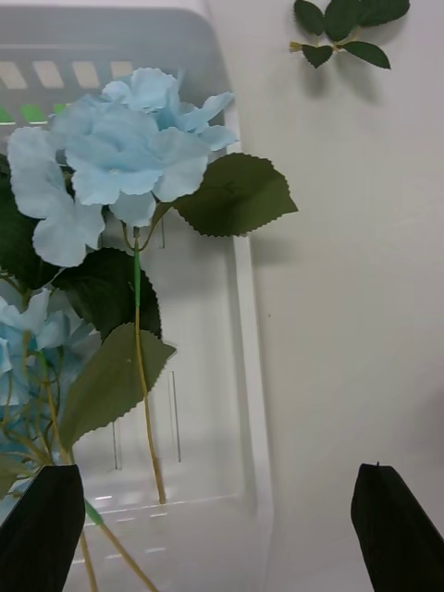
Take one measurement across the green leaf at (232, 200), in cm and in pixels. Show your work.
True size ≈ 5.8 cm
Edge pixels: (215, 161), (246, 231)
Apparent size = √((246 - 215)² + (231 - 161)²) = 77 px
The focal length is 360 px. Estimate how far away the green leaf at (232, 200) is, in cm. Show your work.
Depth = focal length · true size / apparent size = 360 · 5.8 / 77 = 27.1 cm
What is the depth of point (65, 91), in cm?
26.3
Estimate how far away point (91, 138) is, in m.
0.19
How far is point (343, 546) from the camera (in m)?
0.32
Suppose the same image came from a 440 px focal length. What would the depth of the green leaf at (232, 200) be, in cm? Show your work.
Depth = focal length · true size / apparent size = 440 · 5.8 / 77 = 33.1 cm
